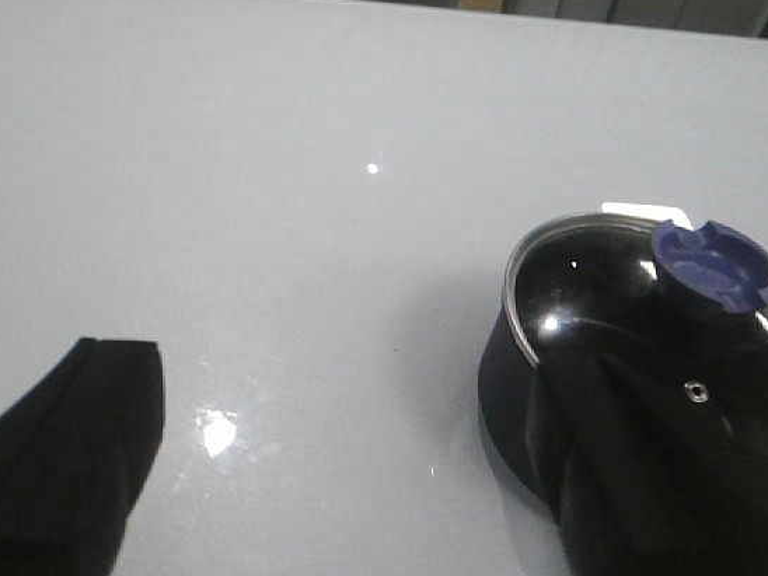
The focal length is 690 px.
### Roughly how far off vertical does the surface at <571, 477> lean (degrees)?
0 degrees.

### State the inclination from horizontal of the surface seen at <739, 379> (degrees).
22 degrees.

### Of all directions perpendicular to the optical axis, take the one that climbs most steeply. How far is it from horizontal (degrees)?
44 degrees.

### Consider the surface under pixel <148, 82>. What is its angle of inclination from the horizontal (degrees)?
0 degrees.

